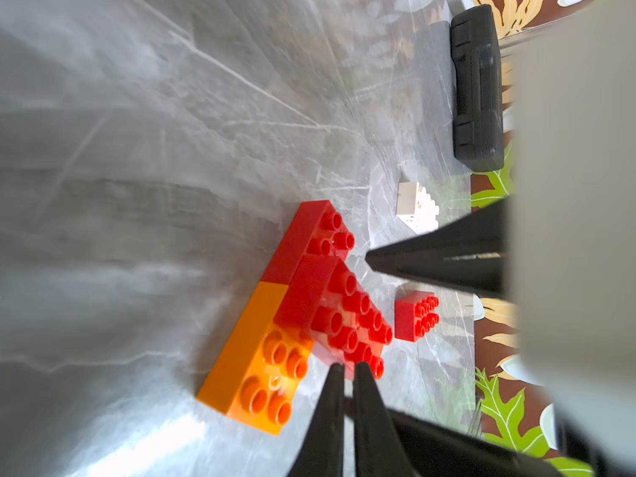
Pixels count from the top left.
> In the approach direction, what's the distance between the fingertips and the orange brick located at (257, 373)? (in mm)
11 mm
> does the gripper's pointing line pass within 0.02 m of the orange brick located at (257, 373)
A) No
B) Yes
A
